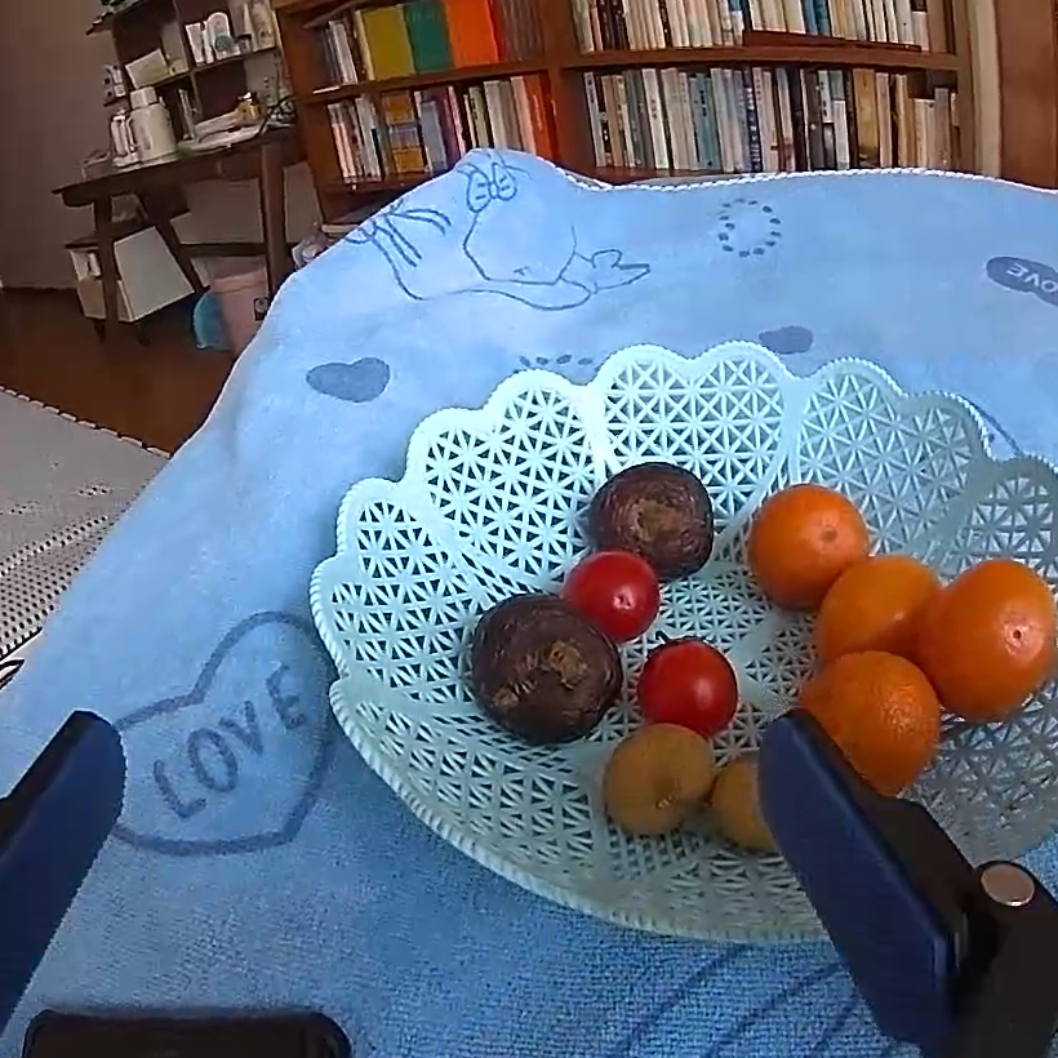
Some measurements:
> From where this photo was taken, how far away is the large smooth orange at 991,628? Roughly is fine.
approximately 15 cm
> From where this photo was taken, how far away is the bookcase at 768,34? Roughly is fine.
approximately 117 cm
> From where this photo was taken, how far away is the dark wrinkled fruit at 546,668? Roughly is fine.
approximately 20 cm
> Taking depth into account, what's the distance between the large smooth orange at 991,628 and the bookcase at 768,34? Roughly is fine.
approximately 142 cm
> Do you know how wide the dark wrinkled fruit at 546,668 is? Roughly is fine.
approximately 4 cm
